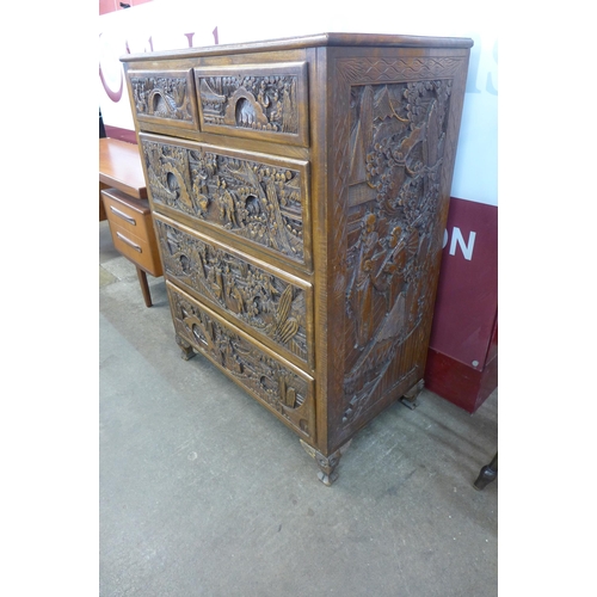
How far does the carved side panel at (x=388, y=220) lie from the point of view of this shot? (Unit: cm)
137.2 cm or so.

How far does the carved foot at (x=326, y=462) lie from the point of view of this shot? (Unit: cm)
158.6 cm or so.

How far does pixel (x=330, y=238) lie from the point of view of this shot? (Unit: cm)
124.1 cm or so.

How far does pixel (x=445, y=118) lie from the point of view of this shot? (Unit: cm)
139.8 cm or so.

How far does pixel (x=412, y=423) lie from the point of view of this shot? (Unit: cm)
181.7 cm or so.

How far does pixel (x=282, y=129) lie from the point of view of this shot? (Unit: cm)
121.6 cm or so.

